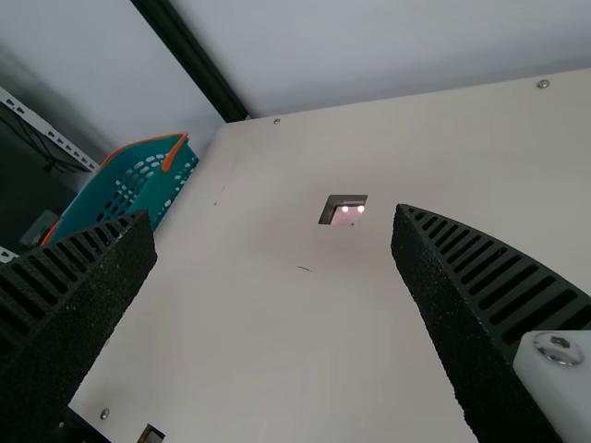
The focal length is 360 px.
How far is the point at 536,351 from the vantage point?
2.31 inches

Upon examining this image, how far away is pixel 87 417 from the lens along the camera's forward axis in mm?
506

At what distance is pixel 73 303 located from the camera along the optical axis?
0.260ft

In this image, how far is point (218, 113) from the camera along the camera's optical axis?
0.879 m

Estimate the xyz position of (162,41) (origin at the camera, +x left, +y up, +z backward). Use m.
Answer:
(0.258, 0.344, -0.690)

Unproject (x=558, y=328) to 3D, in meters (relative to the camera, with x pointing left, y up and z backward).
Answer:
(-0.048, -0.019, -0.065)

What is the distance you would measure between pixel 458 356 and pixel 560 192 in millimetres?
378

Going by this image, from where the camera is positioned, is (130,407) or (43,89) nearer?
(130,407)

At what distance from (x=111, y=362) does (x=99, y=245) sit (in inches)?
21.78

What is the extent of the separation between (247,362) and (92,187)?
621 millimetres

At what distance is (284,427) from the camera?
37.0 cm

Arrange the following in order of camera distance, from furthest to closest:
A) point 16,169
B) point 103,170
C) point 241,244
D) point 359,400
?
point 16,169, point 103,170, point 241,244, point 359,400

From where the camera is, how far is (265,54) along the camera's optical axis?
674 mm

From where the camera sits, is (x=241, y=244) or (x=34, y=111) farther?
(x=34, y=111)

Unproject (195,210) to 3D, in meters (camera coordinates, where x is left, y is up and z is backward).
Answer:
(0.189, 0.019, -0.679)

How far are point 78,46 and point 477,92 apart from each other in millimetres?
902

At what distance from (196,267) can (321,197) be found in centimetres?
23.1

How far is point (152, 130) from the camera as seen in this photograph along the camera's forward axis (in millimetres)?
1074

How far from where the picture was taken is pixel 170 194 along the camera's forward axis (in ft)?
2.408

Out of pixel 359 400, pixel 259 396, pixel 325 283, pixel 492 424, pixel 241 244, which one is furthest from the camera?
pixel 241 244

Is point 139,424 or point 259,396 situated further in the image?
point 139,424

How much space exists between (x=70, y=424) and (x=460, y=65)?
30.79 inches

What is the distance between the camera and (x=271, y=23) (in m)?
0.615
